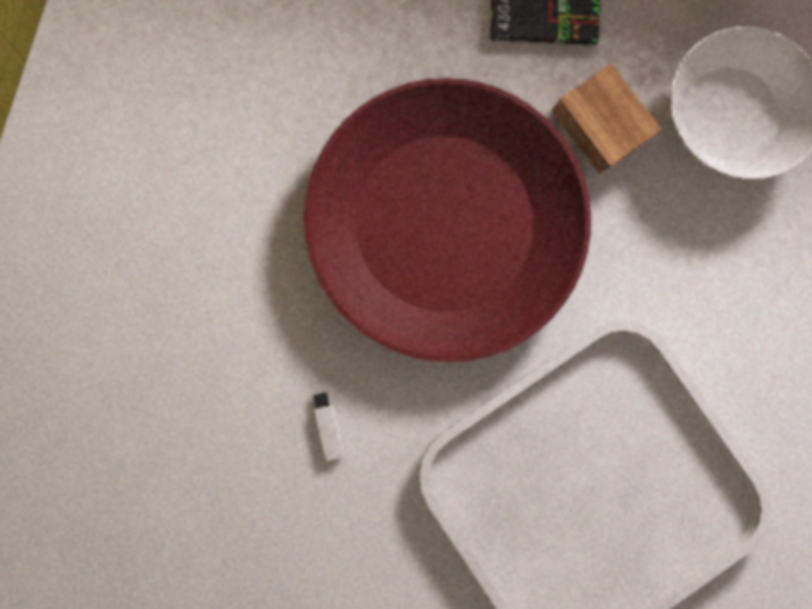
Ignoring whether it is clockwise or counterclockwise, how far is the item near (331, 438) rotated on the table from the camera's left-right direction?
About 77 deg.
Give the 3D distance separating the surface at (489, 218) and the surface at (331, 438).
About 22.2cm.
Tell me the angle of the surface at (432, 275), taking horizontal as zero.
About 0 deg.
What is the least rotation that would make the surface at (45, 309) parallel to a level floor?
About 0 deg.
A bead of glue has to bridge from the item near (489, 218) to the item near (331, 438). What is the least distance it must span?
About 5.9cm.
